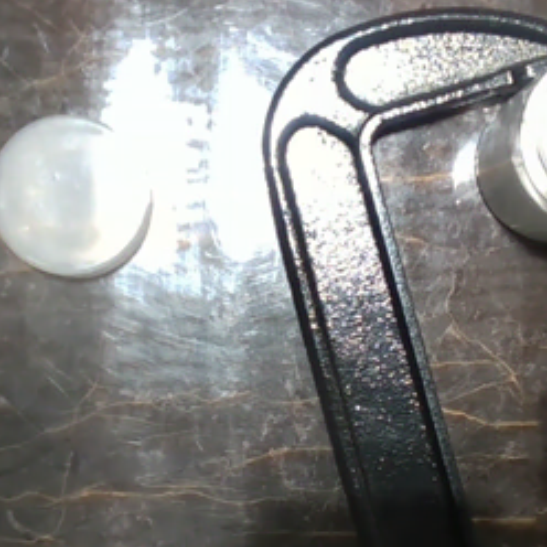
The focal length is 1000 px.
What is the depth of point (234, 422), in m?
0.426
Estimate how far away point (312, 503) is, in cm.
42.6
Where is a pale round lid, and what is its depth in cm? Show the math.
Pixel: (69, 184)
Endpoints: (55, 272), (85, 121)
Size in the image = √((85 − 55)² + (272 − 121)²) = 154 px
Real size ≈ 6.4 cm
Distance from the camera = focal length × real size ÷ size in the image = 1000 × 6.4 ÷ 154 = 41.6 cm
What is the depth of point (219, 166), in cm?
42.3
